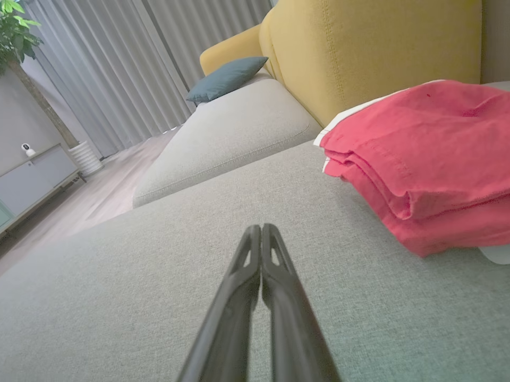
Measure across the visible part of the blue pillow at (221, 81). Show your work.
Physical span ≈ 53.2 cm
Opposite edges: (192, 101), (261, 56)
Span in pixels = √((261 - 192)² + (101 - 56)²) = 82 px
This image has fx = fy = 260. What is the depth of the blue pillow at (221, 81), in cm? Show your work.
Distance = focal length · physical span / span in pixels = 260 · 53.2 / 82 = 168.7 cm
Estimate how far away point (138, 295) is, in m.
0.263
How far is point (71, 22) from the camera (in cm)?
307.5
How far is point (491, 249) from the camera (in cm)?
16.8
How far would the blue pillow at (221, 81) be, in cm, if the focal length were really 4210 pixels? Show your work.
Distance = focal length · physical span / span in pixels = 4210 · 53.2 / 82 = 2731.4 cm
